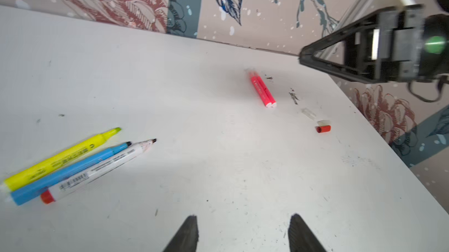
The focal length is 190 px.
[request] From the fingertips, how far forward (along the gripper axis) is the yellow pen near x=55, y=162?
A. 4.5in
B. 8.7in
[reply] A
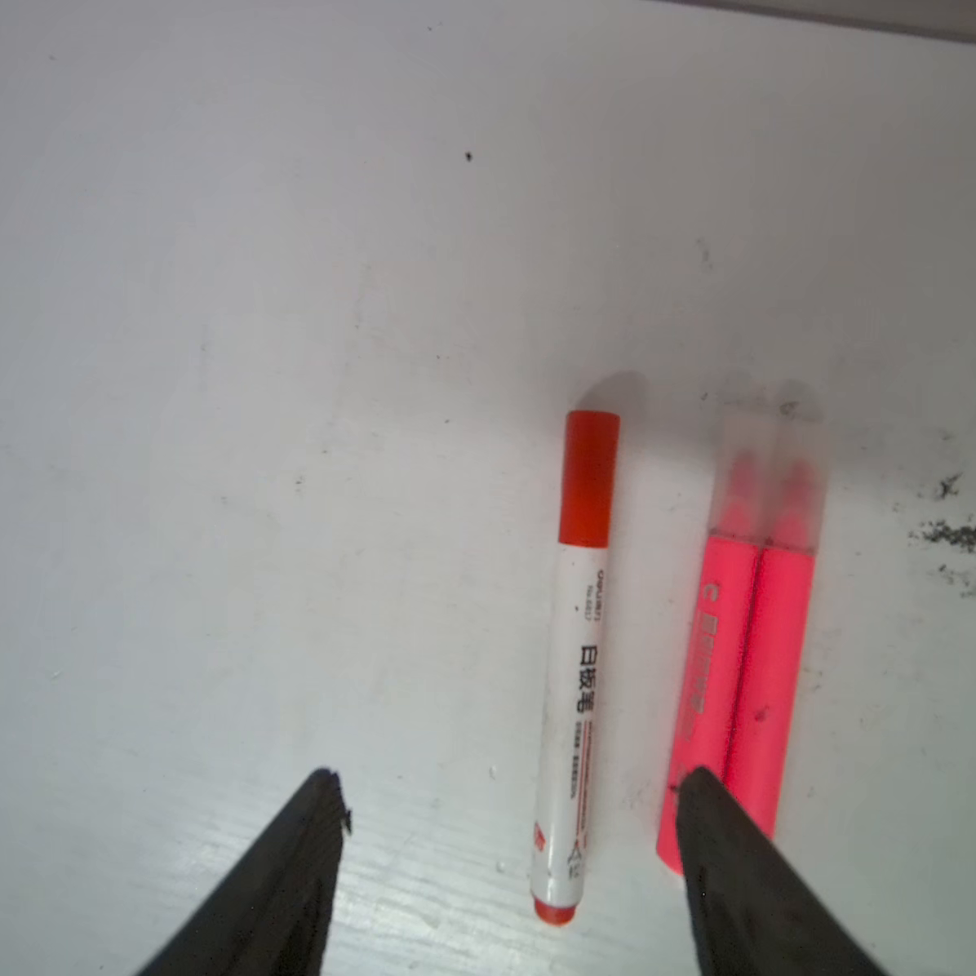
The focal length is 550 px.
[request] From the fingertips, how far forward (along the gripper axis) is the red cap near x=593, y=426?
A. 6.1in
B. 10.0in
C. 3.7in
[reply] C
